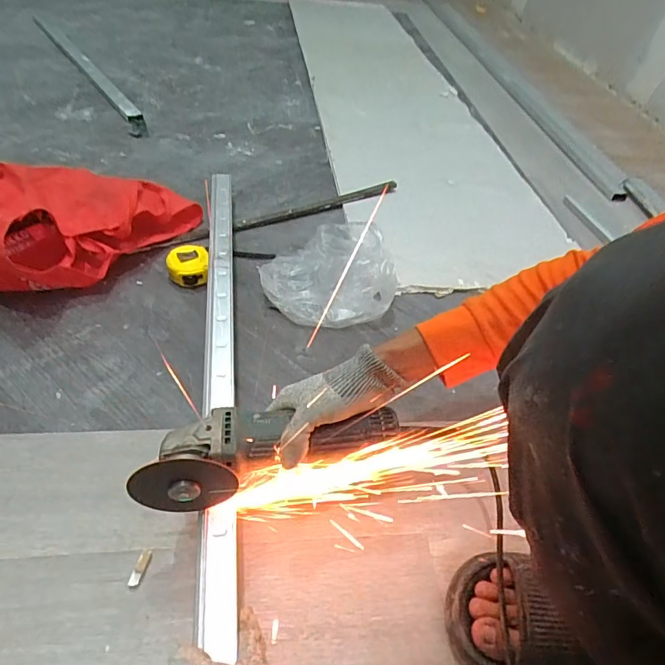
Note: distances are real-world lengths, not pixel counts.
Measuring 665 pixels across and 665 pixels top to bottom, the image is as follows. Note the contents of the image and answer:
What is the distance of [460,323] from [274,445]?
8.96 inches

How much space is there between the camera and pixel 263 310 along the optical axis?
78.9 cm

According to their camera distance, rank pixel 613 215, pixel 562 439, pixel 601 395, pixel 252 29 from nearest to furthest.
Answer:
pixel 601 395
pixel 562 439
pixel 613 215
pixel 252 29

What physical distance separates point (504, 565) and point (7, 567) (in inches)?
20.90

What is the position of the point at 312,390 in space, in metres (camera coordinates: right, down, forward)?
(-0.020, 0.060, 0.475)

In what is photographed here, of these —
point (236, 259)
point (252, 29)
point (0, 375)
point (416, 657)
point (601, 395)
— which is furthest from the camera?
point (252, 29)

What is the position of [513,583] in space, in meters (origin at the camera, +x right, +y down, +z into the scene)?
(0.191, 0.265, 0.485)

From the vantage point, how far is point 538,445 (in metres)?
0.202

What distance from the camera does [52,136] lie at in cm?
113.7

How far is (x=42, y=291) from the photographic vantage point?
0.741 metres

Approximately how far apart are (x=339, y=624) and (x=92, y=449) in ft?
1.200

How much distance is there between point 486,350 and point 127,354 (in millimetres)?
513

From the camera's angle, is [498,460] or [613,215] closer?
[498,460]

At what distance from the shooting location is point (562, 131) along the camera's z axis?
59.80 inches

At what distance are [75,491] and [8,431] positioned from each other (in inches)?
5.20

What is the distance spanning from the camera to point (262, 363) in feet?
2.316

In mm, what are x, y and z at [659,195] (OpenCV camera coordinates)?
(862, -362, 1207)

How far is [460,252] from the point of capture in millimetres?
949

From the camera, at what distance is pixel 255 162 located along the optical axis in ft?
3.757

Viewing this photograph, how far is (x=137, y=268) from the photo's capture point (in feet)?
2.702

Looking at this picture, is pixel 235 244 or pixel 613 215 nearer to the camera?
pixel 235 244

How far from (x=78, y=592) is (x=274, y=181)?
0.861 meters
